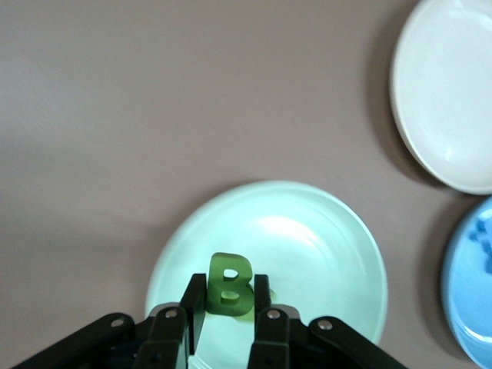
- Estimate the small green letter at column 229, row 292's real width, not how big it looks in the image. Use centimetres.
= 2.0
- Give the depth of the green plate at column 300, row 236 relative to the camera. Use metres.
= 0.258
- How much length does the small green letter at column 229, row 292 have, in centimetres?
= 2.9
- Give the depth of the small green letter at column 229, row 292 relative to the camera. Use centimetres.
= 14.5
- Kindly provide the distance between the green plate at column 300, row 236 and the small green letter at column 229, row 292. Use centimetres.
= 12.6
